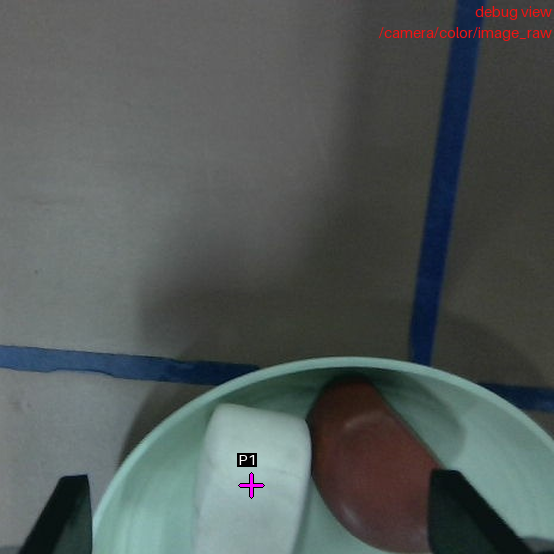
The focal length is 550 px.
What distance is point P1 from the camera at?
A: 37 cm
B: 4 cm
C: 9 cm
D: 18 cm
D
